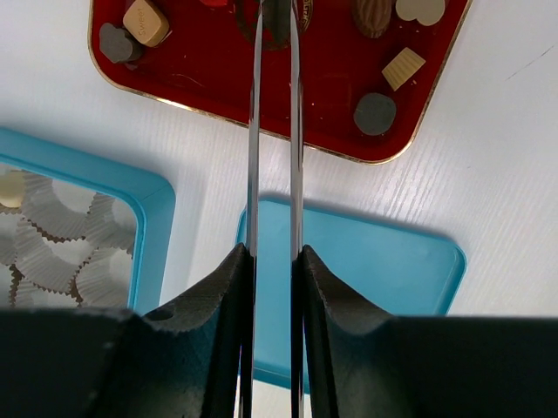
Need the closer of point (468,89) and point (342,312) to the camera.
Options: point (342,312) | point (468,89)
=> point (342,312)
Find the depth of point (171,185).
Options: 287 millimeters | 160 millimeters
=> 287 millimeters
which one closer to camera, point (101,143) or point (449,14)?
Options: point (449,14) | point (101,143)
=> point (449,14)
